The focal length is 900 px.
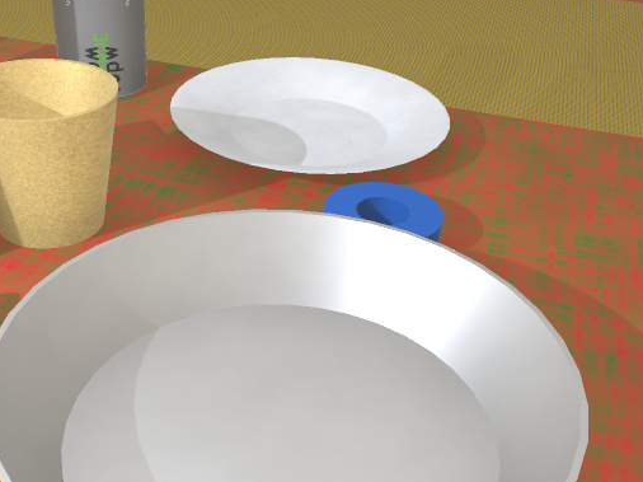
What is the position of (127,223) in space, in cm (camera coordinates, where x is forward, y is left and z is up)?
(53.1, 11.4, 1.1)

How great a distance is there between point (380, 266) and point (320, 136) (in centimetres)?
20.2

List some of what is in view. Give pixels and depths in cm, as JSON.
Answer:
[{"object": "plate", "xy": [310, 115], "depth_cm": 66.9}, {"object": "cup", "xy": [41, 158], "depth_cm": 46.3}]

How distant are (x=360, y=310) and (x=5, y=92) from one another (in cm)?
23.9

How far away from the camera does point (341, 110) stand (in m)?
0.68

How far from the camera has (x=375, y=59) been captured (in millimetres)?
2748

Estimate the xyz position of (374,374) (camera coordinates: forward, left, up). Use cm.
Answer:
(42.4, -2.5, -6.3)

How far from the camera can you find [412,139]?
62.6cm

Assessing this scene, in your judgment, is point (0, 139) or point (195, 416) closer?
point (195, 416)

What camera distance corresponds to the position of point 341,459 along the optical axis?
376mm

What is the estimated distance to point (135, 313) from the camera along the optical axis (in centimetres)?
43.4

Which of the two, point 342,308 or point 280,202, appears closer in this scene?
point 342,308

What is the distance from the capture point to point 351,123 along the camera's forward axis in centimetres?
66.0

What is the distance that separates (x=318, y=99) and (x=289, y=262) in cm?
25.7

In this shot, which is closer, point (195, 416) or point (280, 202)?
point (195, 416)

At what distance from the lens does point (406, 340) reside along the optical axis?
0.45 metres

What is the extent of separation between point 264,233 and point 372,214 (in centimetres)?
10.1

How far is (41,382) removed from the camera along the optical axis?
37.7 cm
